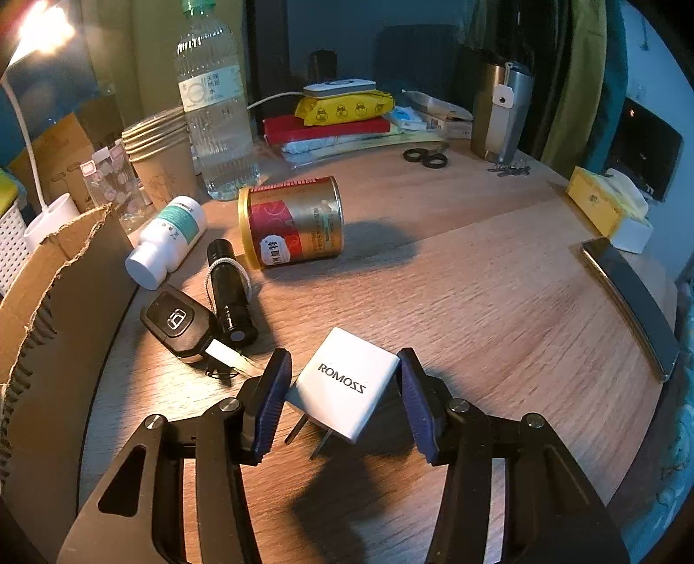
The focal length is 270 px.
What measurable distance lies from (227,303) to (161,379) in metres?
0.064

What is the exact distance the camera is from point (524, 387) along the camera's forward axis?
0.380 feet

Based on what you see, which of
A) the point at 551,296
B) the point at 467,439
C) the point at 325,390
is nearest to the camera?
the point at 467,439

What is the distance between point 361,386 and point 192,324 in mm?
98

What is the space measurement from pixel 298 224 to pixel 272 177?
0.175 metres

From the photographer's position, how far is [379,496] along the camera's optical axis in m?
0.088

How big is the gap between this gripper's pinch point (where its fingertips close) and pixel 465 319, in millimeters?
78

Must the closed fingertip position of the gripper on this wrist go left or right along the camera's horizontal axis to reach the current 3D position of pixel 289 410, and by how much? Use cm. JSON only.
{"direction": "left", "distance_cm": 2.7}

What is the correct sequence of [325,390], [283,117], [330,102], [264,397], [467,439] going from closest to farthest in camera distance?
[467,439], [264,397], [325,390], [330,102], [283,117]

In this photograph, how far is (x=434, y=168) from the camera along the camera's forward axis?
29.5cm

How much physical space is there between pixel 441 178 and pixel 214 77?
0.258 m

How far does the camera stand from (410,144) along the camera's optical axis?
13.74 inches

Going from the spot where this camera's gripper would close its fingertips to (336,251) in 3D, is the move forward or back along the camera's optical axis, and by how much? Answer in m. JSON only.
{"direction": "forward", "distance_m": 0.040}

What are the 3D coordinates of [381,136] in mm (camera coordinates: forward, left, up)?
(349, -56, 215)

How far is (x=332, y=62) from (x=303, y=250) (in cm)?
50.7

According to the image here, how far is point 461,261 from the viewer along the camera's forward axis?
0.184m

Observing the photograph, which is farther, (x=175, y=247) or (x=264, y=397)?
(x=175, y=247)

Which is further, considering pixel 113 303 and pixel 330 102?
pixel 330 102

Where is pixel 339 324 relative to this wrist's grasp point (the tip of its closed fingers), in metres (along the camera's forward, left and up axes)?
(0.022, 0.003, 0.013)

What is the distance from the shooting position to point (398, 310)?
157 millimetres

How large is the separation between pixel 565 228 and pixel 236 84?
366 mm

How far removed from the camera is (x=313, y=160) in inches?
12.46

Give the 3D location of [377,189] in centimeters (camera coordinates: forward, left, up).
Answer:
(25.6, -3.5, 9.4)

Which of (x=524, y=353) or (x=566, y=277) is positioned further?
(x=566, y=277)

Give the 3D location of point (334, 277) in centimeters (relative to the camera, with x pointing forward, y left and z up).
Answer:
(17.7, 0.5, 0.4)

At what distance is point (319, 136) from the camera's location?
0.326 m

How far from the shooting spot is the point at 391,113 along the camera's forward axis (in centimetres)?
36.1
